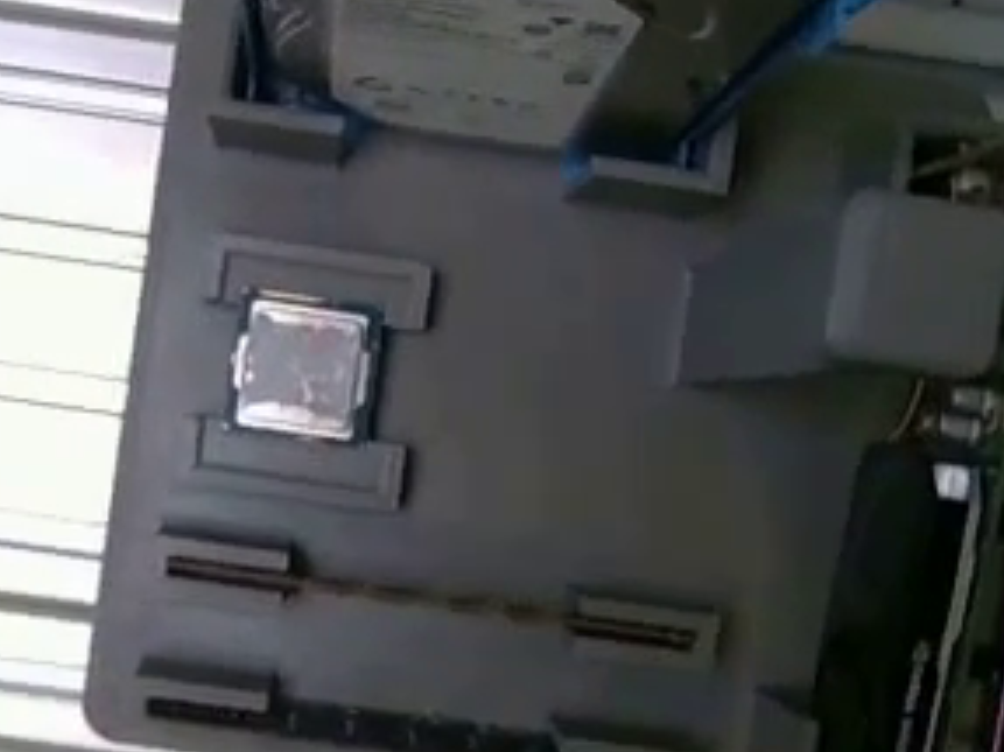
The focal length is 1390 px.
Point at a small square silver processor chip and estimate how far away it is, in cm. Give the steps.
Pixel: (302, 351)
Opposite edges: (232, 359), (371, 377)
Size in pixels = sqrt((371 - 232)^2 + (377 - 359)^2) = 140 px
True size: about 3.6 cm
Depth = focal length * true size / size in pixels = 1390 * 3.6 / 140 = 35.7 cm
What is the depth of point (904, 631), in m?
0.302
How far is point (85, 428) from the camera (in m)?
0.372
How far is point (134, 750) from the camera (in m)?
0.378
